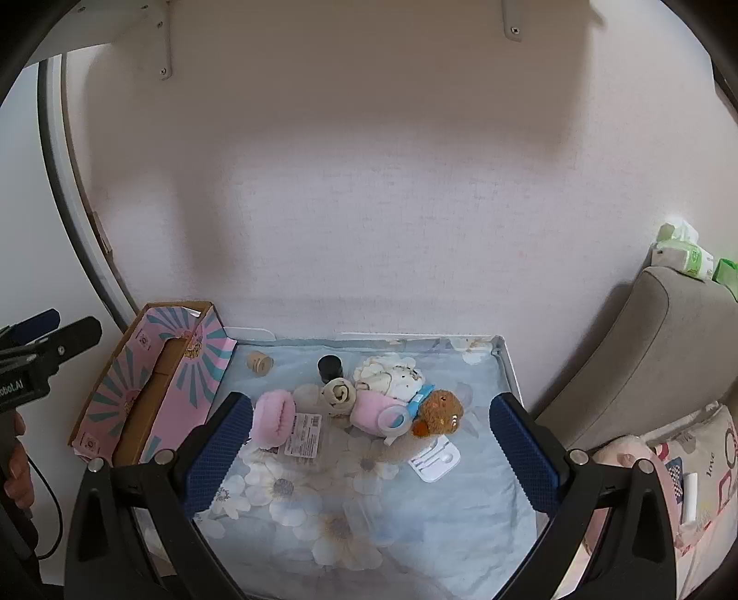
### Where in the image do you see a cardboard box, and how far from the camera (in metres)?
<152, 393>, 0.389 metres

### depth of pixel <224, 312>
The distance between the lens and pixel <224, 312> is 0.451 metres.

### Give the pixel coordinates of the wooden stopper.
<258, 363>

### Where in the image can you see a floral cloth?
<415, 521>

